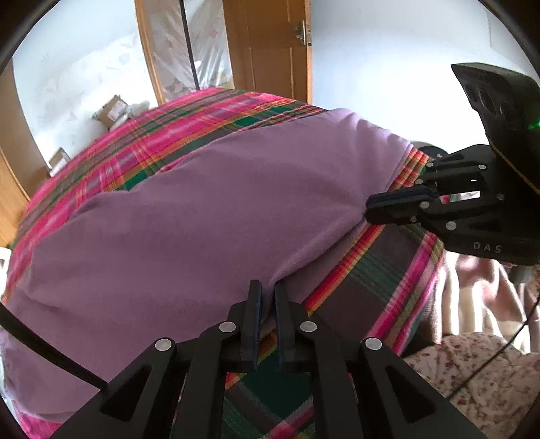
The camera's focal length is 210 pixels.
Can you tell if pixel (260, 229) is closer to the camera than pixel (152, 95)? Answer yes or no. yes
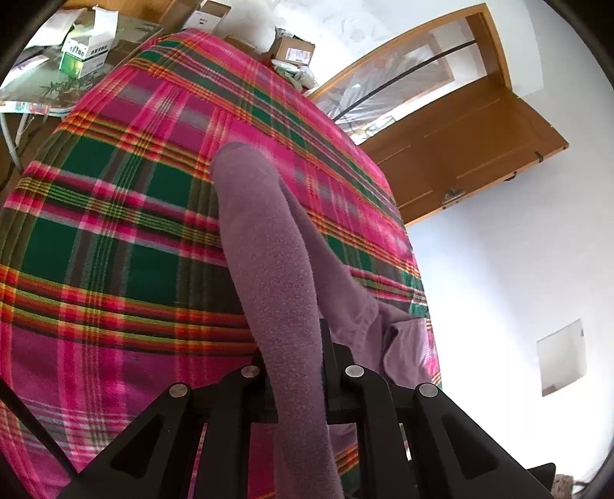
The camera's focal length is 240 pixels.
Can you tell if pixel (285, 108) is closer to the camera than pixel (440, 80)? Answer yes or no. yes
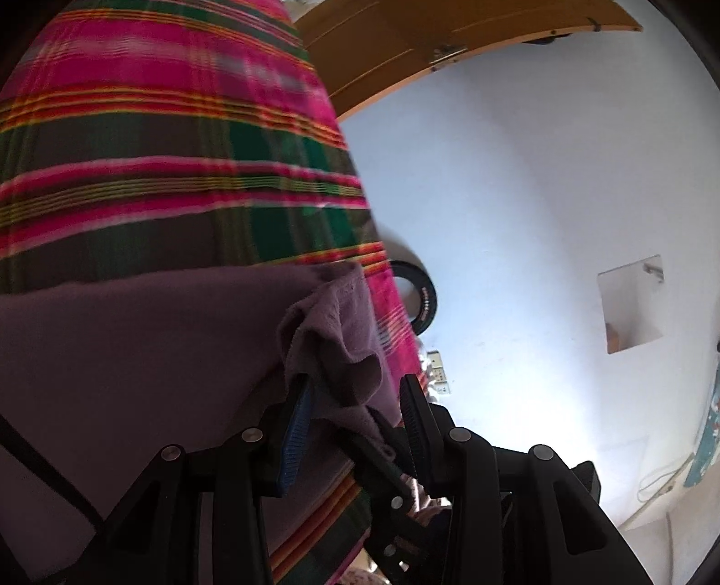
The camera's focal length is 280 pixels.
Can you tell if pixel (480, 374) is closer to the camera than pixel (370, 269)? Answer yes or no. no
